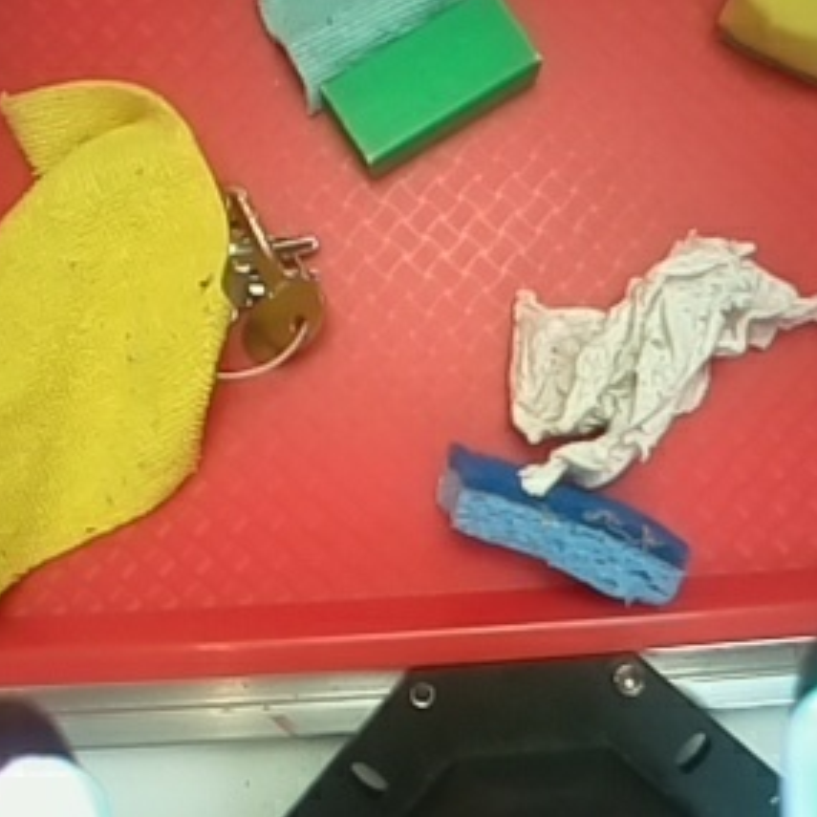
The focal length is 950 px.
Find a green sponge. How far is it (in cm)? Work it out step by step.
Pixel: (434, 78)
Edges: (344, 132), (521, 25)
Span in pixels = √((521 - 344)² + (132 - 25)²) = 207 px
Real span ≈ 6.6 cm
Distance from the camera = focal length · real span / span in pixels = 950 · 6.6 / 207 = 30.3 cm
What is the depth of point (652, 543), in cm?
28.0
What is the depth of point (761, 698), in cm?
29.8
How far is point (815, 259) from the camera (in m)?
0.303
